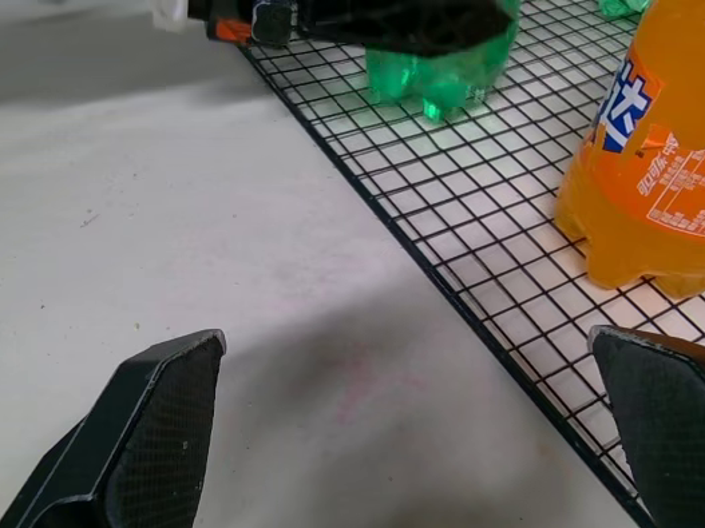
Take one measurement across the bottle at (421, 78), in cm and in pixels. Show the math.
Physical span ≈ 5.9 cm
Edge pixels: (372, 96), (509, 47)
Span in pixels = √((509 - 372)² + (96 - 47)²) = 145 px
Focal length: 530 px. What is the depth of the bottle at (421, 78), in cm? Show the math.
Distance = focal length × physical span / span in pixels = 530 × 5.9 / 145 = 21.6 cm
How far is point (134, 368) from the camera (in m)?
0.08
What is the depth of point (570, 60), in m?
0.27
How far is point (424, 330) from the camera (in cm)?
16.2
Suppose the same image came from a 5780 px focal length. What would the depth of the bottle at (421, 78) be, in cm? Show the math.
Distance = focal length × physical span / span in pixels = 5780 × 5.9 / 145 = 235.2 cm
